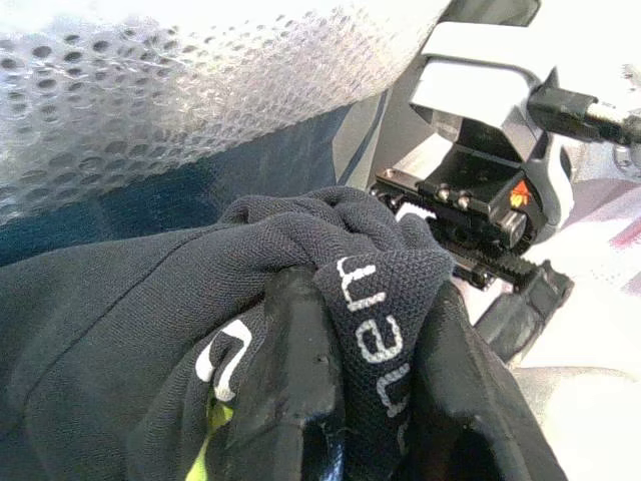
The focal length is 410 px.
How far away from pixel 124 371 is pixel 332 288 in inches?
2.79

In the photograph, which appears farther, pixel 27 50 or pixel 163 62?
pixel 163 62

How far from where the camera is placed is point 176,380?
95 mm

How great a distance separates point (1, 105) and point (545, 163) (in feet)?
0.56

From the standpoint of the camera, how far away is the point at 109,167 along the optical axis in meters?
0.15

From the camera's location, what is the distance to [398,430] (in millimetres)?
65

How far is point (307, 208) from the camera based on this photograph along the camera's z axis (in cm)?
12.0

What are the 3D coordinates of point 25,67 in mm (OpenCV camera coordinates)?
(-78, -45, 106)

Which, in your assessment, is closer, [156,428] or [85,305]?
[156,428]

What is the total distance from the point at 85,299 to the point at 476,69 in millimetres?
132

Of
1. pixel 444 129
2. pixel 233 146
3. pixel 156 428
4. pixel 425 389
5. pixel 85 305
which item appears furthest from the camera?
pixel 233 146

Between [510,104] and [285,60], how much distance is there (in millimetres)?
102

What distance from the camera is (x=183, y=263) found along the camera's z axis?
0.11m

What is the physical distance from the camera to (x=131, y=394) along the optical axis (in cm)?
10.5

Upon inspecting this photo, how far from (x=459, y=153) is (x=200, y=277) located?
0.12m

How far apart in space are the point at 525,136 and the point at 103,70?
0.430 ft

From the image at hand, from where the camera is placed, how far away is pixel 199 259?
10.4 cm

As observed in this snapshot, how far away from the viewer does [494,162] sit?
156 millimetres

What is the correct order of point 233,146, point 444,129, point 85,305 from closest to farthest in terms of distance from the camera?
point 85,305 < point 444,129 < point 233,146

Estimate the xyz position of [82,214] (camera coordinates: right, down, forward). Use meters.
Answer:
(-0.098, -0.010, 0.163)

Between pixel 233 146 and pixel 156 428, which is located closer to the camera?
pixel 156 428

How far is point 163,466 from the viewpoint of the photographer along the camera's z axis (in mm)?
91

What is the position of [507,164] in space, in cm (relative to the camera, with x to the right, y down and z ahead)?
(6.9, -2.8, 15.3)
